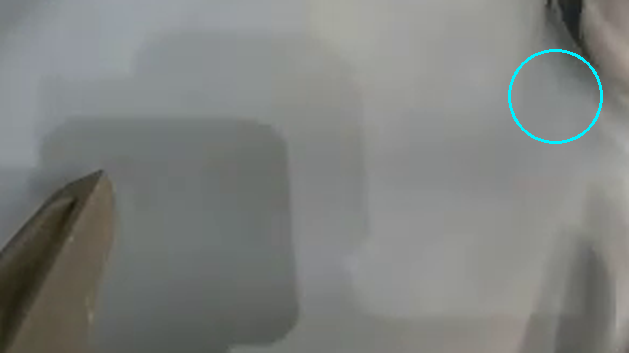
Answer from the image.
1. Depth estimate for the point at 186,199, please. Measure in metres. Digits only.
0.14
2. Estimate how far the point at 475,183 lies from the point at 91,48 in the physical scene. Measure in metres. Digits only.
0.08
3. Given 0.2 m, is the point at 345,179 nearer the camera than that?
Yes.
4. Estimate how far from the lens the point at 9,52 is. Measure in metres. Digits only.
0.15
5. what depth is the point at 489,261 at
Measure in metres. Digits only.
0.13
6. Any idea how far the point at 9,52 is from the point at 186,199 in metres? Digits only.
0.05
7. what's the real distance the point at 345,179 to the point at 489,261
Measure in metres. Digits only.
0.03
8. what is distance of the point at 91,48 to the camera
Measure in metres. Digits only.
0.15
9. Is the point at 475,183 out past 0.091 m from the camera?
Yes.
